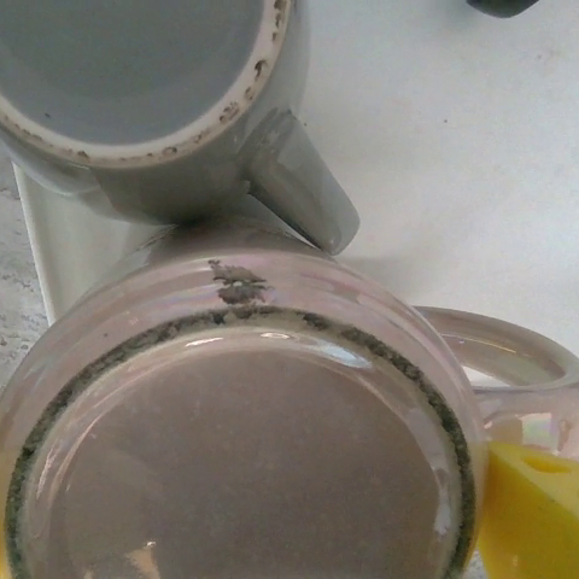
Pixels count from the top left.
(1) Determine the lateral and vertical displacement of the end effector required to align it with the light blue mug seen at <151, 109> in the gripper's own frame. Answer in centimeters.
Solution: left by 1.4 centimeters and up by 6.6 centimeters
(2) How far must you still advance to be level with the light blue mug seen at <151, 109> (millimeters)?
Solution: about 8 millimeters
